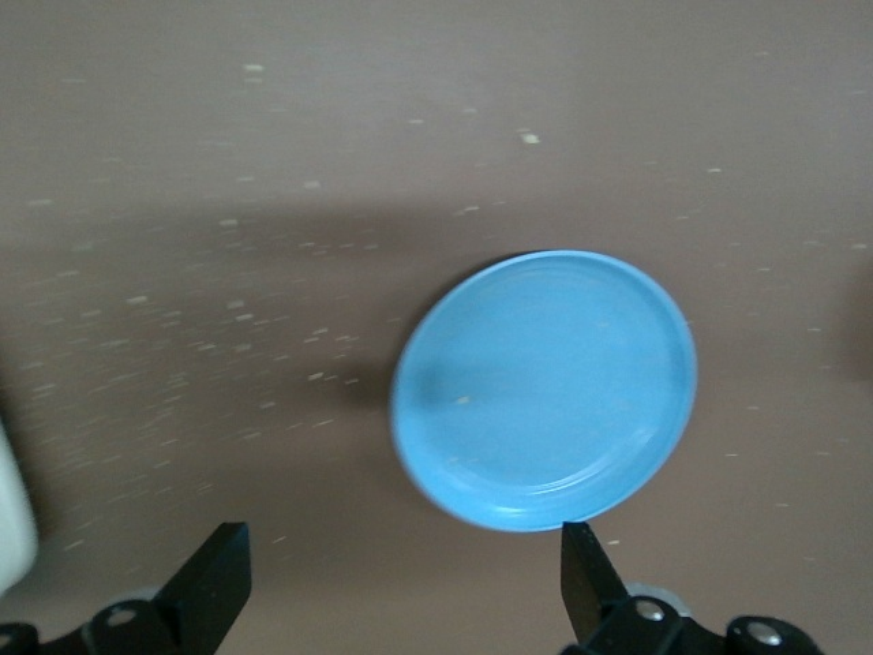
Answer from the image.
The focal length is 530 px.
How much distance separates the camera from the blue plate located at (547,390)? A rough figure will do. Write numbers in words.

thirty-six centimetres

narrower than 10 centimetres, the blue plate located at (547,390)?

no

